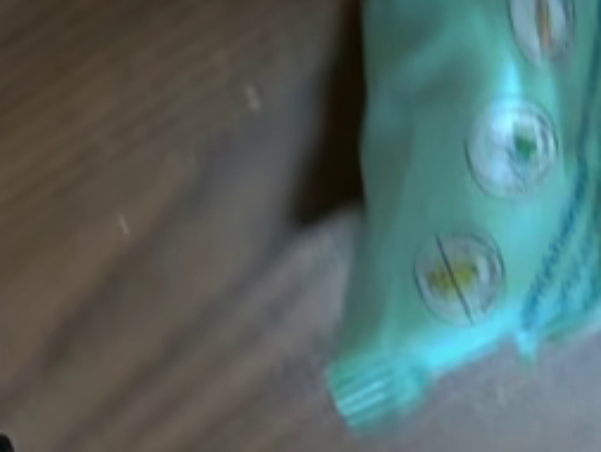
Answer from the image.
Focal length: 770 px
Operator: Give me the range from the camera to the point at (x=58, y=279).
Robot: 14.6 cm
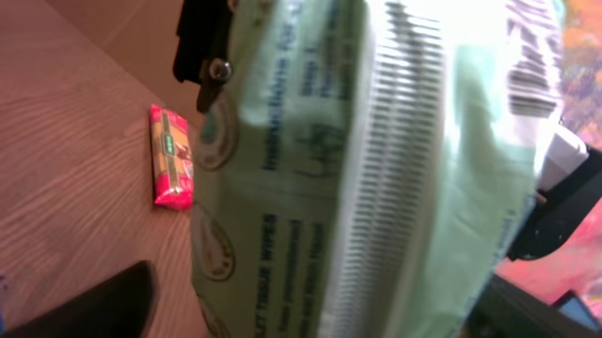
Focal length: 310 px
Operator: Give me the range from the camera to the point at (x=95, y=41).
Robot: 72.6 cm
